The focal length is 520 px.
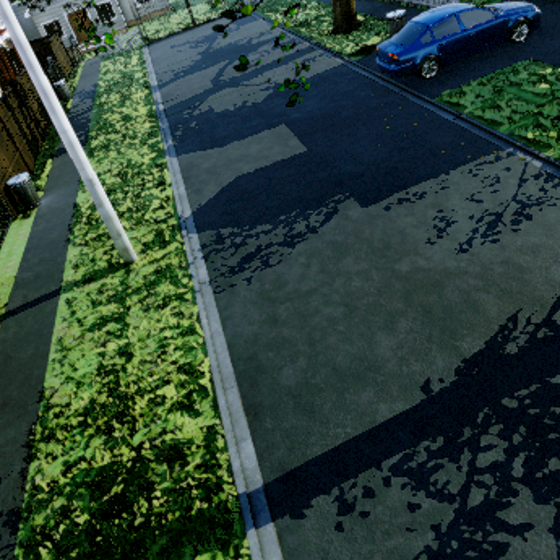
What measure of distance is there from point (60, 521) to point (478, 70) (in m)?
14.2

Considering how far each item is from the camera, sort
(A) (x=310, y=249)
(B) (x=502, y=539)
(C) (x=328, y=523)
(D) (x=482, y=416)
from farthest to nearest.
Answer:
(A) (x=310, y=249) > (D) (x=482, y=416) > (C) (x=328, y=523) > (B) (x=502, y=539)

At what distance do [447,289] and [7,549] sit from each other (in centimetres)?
685

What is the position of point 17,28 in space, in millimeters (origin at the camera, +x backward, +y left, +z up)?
(-7968, 4337, 4159)

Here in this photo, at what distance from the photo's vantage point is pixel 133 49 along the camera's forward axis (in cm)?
3201

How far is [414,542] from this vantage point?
18.0ft

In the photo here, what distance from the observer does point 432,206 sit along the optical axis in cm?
990

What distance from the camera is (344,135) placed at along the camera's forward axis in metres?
13.4

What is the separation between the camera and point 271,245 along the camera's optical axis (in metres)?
10.2

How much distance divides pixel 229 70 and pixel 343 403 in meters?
18.2

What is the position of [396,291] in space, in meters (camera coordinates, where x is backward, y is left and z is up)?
(-8.34, -1.80, -0.15)

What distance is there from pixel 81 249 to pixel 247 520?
26.6 feet

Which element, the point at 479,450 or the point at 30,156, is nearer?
the point at 479,450

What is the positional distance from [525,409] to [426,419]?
3.57 feet

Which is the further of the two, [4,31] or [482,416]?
[4,31]

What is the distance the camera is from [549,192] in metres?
9.39

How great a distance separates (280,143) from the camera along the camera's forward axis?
46.0ft

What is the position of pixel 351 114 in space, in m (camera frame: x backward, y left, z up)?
(-14.34, -1.96, 4.64)

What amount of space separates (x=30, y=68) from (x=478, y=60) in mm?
12007

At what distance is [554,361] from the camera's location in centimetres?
671

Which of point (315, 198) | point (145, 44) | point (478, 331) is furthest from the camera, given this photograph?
point (145, 44)

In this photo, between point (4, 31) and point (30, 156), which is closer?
point (30, 156)

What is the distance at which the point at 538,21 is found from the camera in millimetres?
14761
